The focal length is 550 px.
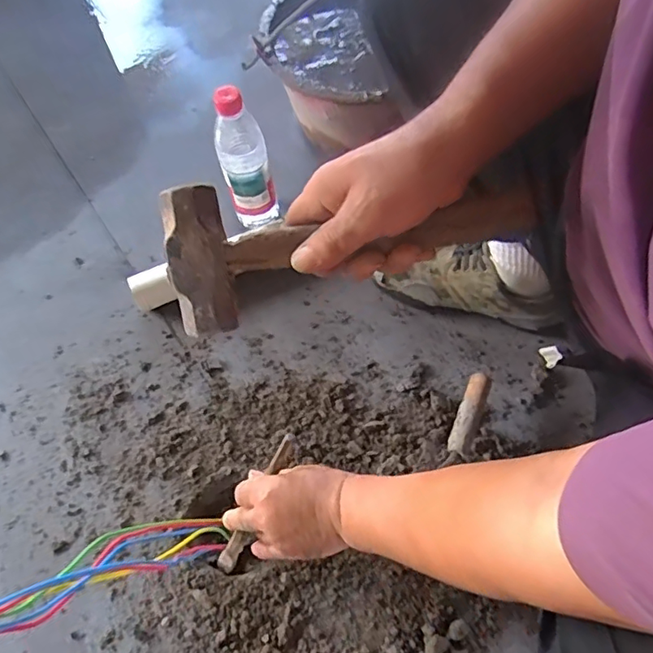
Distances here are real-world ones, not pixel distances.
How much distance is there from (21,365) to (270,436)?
35.6 centimetres

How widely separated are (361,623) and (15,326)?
59.8cm

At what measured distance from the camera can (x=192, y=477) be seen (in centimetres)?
66.2

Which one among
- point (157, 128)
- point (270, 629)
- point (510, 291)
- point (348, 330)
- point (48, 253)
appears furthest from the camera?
point (157, 128)

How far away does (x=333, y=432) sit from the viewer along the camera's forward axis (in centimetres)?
67.4

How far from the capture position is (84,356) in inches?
29.09

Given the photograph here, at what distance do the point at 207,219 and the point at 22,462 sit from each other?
19.73 inches

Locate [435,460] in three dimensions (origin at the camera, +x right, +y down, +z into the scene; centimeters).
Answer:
(12.8, 15.8, 64.3)

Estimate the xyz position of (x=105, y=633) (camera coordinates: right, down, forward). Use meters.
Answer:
(-0.241, 0.334, 0.595)

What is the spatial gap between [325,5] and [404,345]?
0.54 m

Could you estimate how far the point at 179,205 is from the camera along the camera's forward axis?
36.3 cm

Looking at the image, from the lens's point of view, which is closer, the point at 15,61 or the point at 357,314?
the point at 357,314

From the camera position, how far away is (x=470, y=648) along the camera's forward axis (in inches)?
22.44

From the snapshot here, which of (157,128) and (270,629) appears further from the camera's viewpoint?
(157,128)

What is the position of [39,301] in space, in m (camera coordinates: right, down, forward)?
(-0.412, -0.036, 0.786)

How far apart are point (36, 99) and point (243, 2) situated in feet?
1.46

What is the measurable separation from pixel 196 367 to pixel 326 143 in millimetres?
463

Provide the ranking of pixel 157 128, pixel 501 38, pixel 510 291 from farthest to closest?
pixel 157 128, pixel 510 291, pixel 501 38

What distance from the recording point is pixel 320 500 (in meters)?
0.50

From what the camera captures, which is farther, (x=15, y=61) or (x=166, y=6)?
(x=166, y=6)

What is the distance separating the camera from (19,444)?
69.0 cm

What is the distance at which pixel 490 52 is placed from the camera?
1.138 feet

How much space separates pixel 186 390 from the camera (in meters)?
0.71
